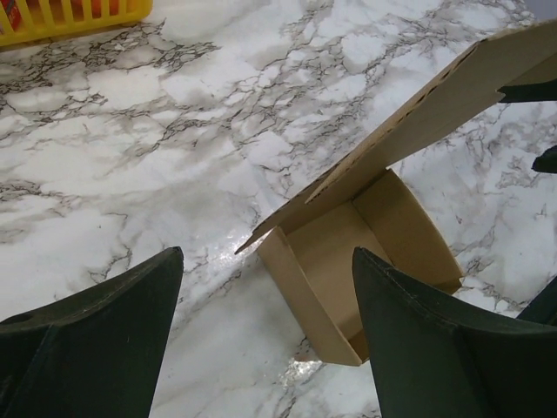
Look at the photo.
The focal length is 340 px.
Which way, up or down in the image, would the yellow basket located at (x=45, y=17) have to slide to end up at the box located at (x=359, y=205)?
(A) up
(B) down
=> B
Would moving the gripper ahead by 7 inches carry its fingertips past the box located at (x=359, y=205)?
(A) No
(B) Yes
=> B
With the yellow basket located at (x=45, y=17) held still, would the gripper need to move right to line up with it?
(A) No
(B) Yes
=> A
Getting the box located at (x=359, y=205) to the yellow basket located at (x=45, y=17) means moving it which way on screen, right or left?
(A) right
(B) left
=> B
